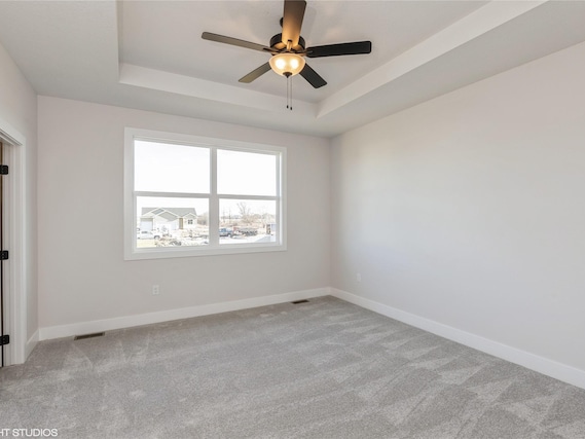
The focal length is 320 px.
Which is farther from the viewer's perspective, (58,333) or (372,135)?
(372,135)

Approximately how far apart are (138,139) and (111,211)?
956 mm

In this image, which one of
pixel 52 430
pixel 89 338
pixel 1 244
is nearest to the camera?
pixel 52 430

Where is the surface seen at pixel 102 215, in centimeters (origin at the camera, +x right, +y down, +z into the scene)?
(-223, -5, 386)

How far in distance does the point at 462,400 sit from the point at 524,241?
4.91 feet

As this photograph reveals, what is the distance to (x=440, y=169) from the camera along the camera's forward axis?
3542 mm

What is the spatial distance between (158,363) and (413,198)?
326 centimetres

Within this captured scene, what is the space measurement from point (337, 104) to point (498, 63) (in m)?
1.69

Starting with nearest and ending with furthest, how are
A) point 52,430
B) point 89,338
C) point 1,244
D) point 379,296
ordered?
point 52,430
point 1,244
point 89,338
point 379,296

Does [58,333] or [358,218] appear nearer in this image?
[58,333]

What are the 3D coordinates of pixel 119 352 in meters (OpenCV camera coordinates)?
(-1.69, 1.30, 3.21)

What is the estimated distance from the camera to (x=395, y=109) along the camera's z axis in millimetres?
3938

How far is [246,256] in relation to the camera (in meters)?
4.72

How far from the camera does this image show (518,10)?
207 cm

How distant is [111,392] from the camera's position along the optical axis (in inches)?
97.7

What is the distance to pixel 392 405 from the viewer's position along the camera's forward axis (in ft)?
7.34

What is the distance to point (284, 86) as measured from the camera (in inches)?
149

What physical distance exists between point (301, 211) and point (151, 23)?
3.21m

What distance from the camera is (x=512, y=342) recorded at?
9.42 feet

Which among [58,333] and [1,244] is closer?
[1,244]

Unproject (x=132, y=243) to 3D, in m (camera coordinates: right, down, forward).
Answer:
(-1.96, 0.29, 4.00)

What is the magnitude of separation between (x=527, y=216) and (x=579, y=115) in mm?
870

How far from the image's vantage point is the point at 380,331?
3.67 meters
